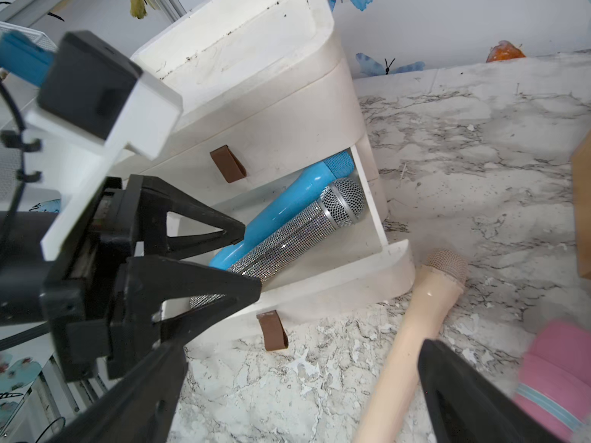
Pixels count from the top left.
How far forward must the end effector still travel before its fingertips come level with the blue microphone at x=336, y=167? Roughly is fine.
Close to 20 centimeters.
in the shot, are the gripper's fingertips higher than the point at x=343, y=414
Yes.
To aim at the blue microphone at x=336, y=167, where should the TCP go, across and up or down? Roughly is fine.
4 centimeters right and 1 centimeter up in the gripper's frame.
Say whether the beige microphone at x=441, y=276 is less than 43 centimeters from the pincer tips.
Yes.
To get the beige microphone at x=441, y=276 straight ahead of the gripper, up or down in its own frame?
In the gripper frame, pointing straight at the beige microphone at x=441, y=276 requires the gripper to move down.
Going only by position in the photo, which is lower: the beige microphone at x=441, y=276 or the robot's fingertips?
The robot's fingertips are lower in the photo.
